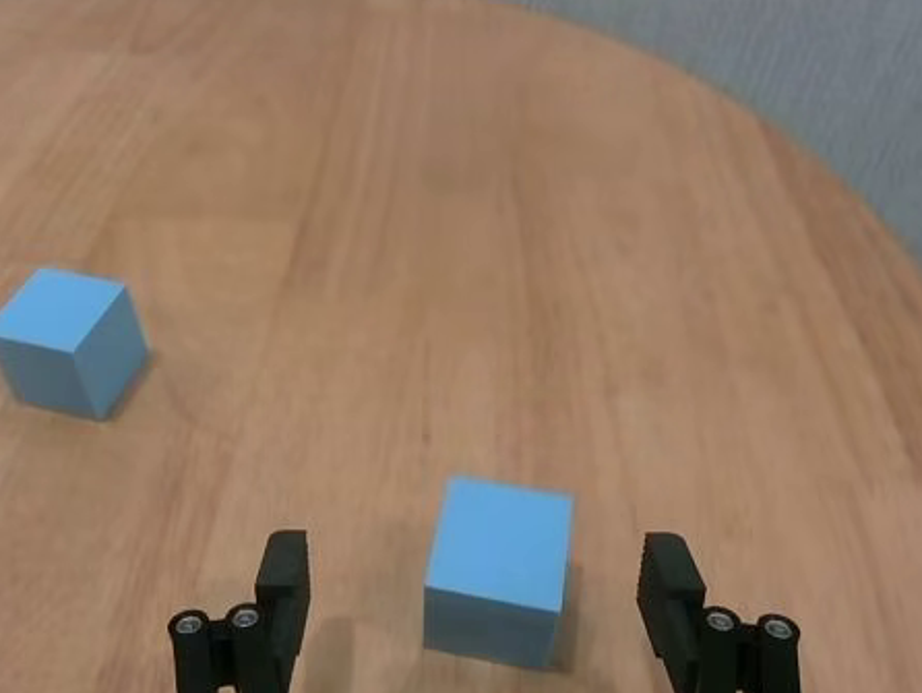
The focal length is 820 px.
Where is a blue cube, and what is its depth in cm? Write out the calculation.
Pixel: (497, 574)
Endpoints: (484, 656), (512, 486)
Size in the image = sqrt((512 - 484)^2 + (656 - 486)^2) = 172 px
Actual size: about 4.0 cm
Distance = focal length * actual size / size in the image = 820 * 4.0 / 172 = 19.1 cm
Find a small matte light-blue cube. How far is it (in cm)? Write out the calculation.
Pixel: (65, 340)
Endpoints: (49, 408), (82, 276)
Size in the image = sqrt((82 - 49)^2 + (408 - 276)^2) = 136 px
Actual size: about 4.1 cm
Distance = focal length * actual size / size in the image = 820 * 4.1 / 136 = 24.7 cm
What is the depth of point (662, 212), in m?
0.321
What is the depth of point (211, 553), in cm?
21.4
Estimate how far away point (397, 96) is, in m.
0.386
